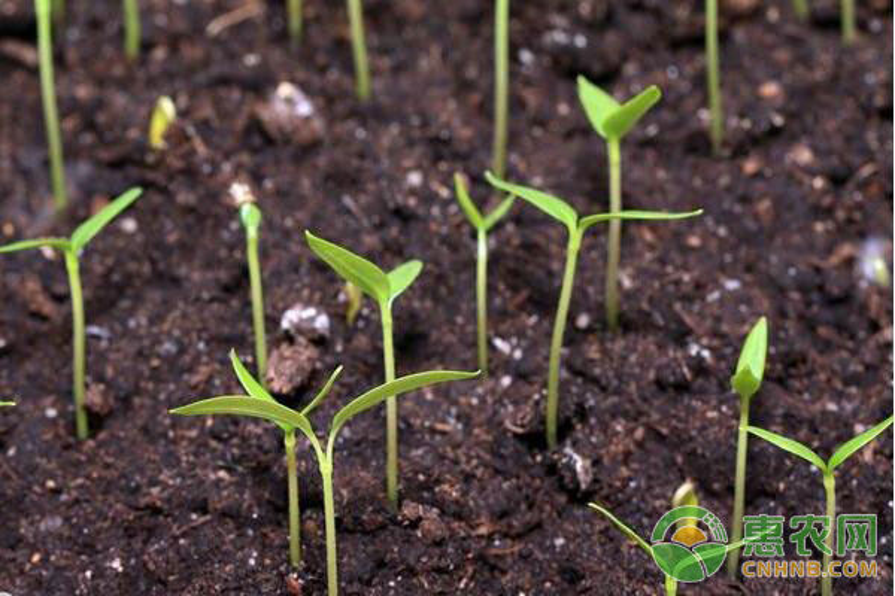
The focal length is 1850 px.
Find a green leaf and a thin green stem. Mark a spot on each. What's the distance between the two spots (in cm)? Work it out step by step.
Green leaf: at (634, 216), depth ≈ 38.1 cm
Thin green stem: at (558, 335), depth ≈ 41.3 cm
Gap in the image plane ≈ 2.9 cm
Depth gap = 41.3 − 38.1 = 3.2 cm
Total distance = √(gap in the image plane² + depth gap²) = √(2.9² + 3.2²) = 4.3 cm
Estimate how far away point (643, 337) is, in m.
0.45
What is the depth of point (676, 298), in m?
0.46
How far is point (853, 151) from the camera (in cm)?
49.4
